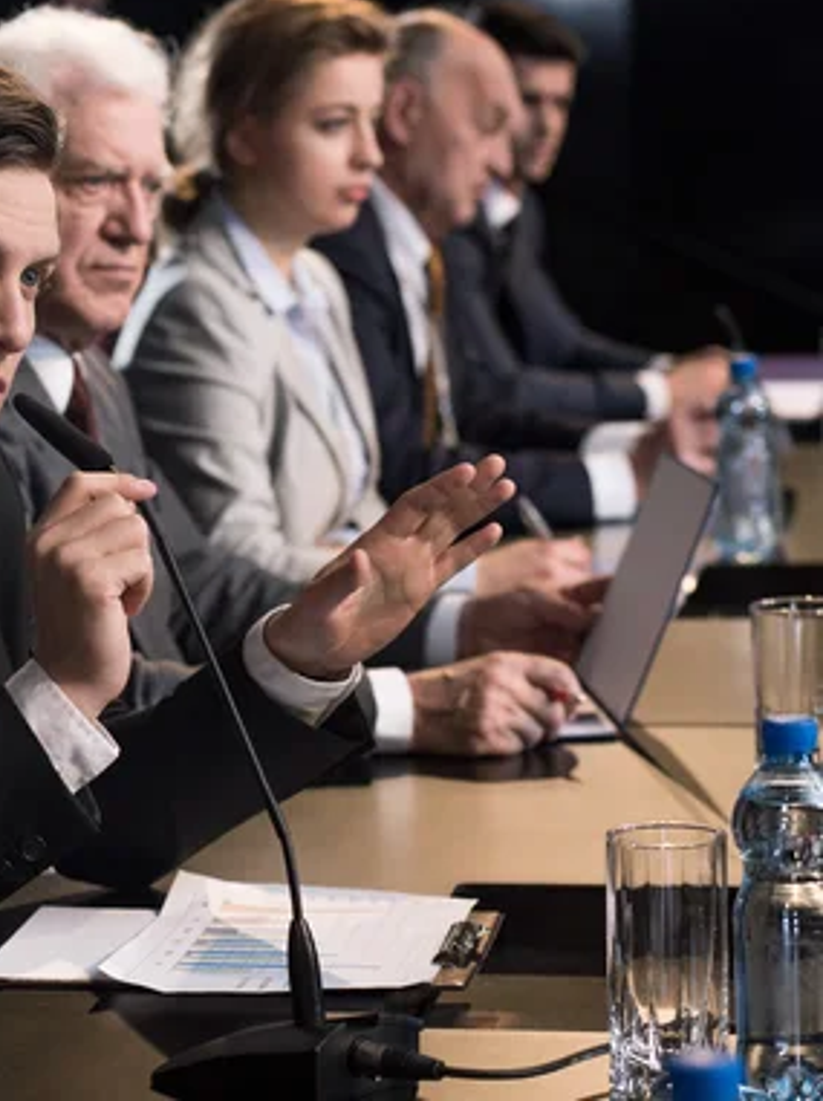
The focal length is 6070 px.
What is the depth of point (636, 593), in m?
4.151
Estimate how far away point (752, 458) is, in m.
5.932
